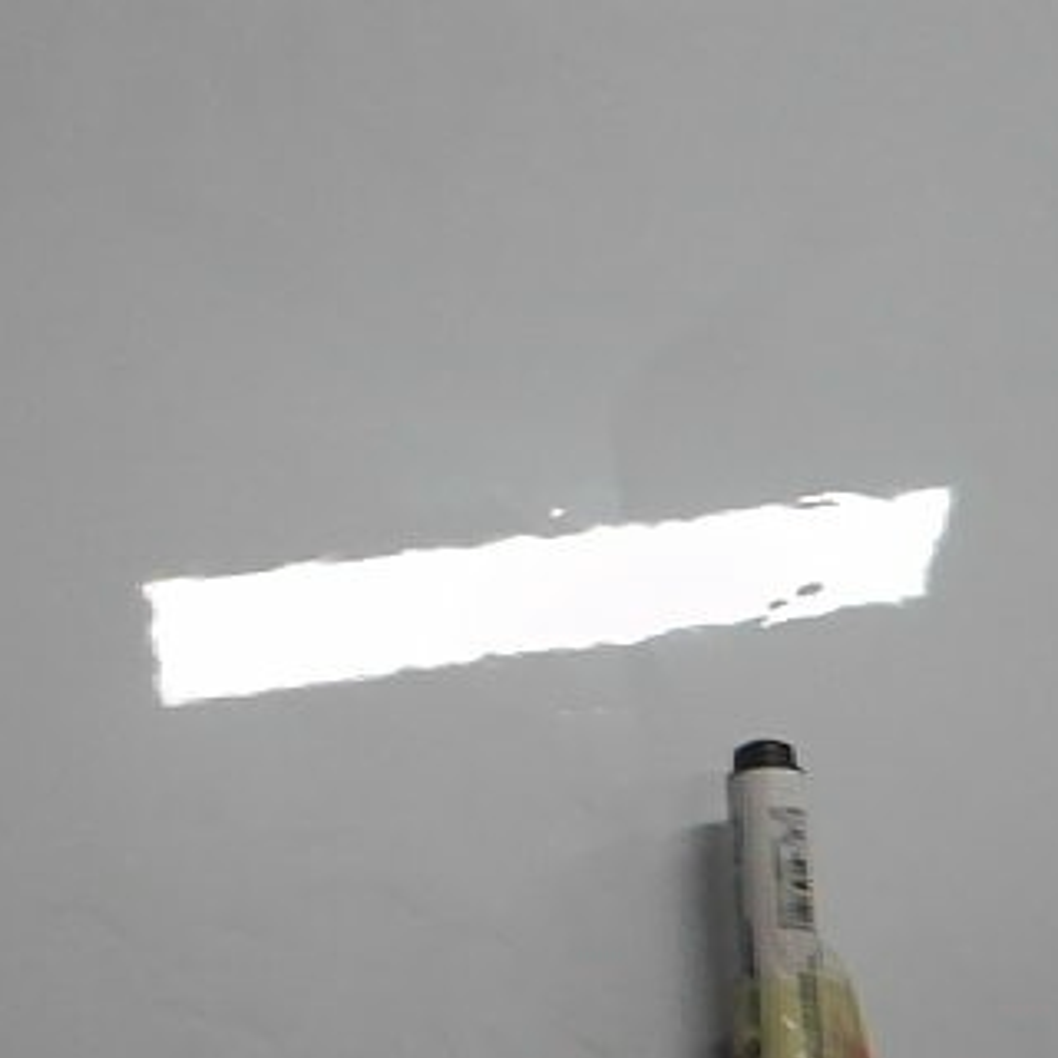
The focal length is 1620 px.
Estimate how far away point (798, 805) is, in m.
0.324
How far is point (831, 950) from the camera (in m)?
0.319
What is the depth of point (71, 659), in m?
0.324
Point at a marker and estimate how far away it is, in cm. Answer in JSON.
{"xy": [801, 1049], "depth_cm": 30.6}
